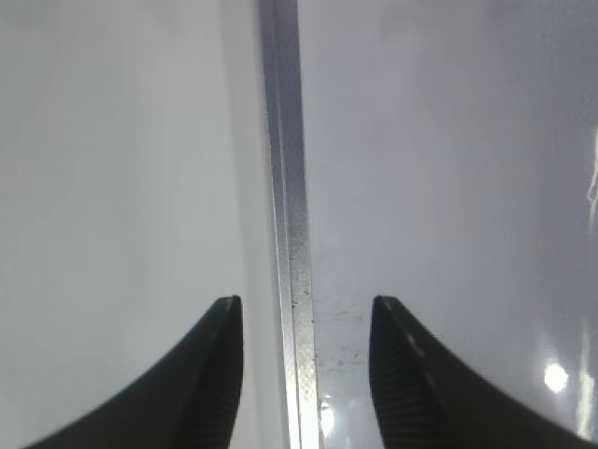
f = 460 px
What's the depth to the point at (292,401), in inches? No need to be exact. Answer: 10 inches
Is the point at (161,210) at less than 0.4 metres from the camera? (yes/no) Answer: Yes
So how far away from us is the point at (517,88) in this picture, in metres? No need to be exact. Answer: 0.23 metres
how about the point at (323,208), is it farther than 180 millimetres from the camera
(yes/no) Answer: Yes
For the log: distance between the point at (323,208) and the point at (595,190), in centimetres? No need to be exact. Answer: 15 centimetres
